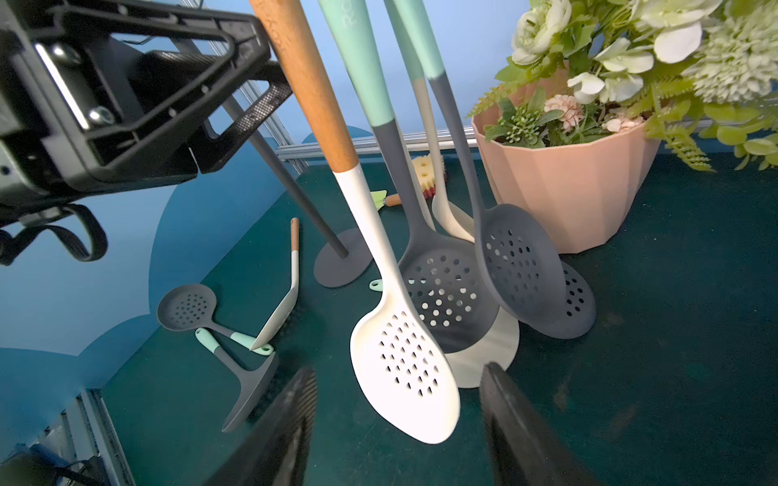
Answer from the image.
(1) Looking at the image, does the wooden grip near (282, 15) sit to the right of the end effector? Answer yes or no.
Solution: No
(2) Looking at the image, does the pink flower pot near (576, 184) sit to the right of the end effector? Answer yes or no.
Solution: Yes
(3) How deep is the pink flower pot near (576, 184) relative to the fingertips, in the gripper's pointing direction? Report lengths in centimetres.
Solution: About 20.9 centimetres
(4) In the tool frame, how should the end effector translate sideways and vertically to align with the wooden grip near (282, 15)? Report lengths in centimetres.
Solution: 5.4 centimetres to the left / 11.2 centimetres up
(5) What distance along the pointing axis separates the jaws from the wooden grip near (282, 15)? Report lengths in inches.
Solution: About 3.3 inches
